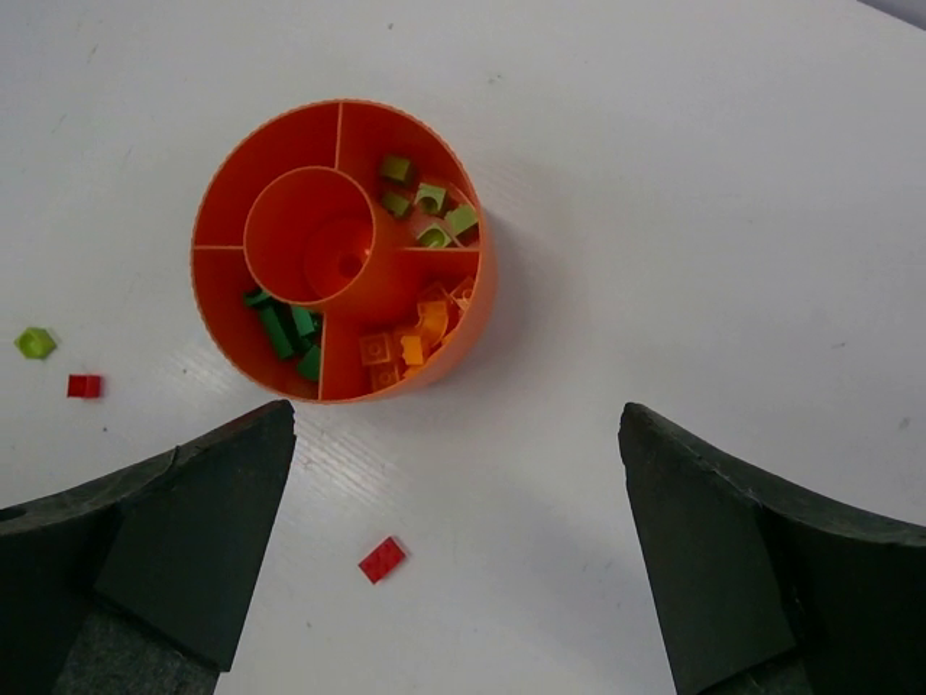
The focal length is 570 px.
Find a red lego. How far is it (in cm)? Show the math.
Pixel: (387, 556)
Edge pixels: (366, 576), (399, 545)
Apparent size = √((399 - 366)² + (576 - 545)²) = 45 px
Real size ≈ 2.7 cm
Depth = focal length · real size / apparent size = 570 · 2.7 / 45 = 34.2 cm
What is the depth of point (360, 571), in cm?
35.3
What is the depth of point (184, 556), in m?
0.094
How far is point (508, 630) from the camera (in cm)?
33.7
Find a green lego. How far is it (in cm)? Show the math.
Pixel: (34, 343)
Edge pixels: (24, 331), (47, 357)
Apparent size = √((47 - 24)² + (357 - 331)²) = 35 px
Real size ≈ 2.3 cm
Depth = focal length · real size / apparent size = 570 · 2.3 / 35 = 37.5 cm
